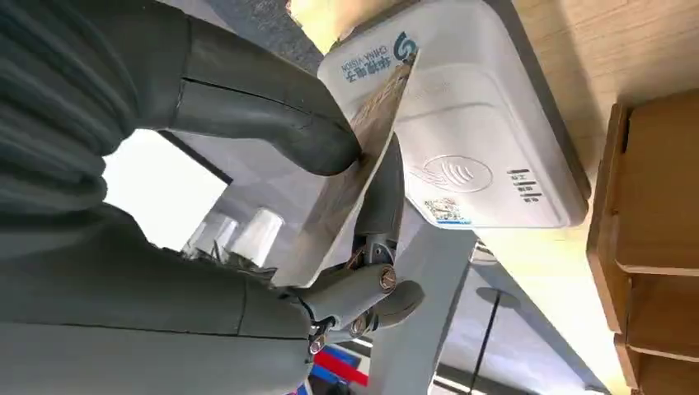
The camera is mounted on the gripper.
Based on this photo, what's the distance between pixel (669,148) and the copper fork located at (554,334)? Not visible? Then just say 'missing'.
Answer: missing
